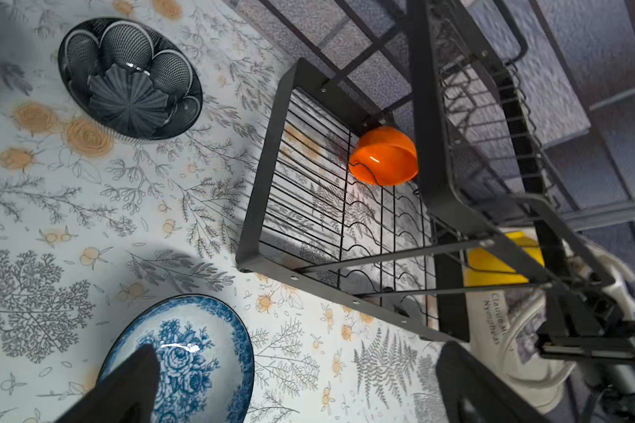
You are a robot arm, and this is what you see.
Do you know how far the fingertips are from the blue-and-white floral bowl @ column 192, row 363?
8.2 inches
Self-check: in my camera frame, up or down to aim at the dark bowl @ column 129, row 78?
up
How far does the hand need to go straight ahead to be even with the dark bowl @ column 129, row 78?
9.7 inches
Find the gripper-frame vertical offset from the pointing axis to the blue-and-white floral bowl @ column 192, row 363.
down by 6.2 inches
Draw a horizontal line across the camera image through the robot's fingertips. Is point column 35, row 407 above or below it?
below
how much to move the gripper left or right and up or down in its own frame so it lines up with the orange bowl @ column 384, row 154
right by 5.8 inches, then down by 2.9 inches
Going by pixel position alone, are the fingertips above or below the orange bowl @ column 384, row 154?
below
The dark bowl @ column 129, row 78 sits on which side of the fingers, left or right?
left
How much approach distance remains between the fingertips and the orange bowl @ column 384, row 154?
15.3 inches
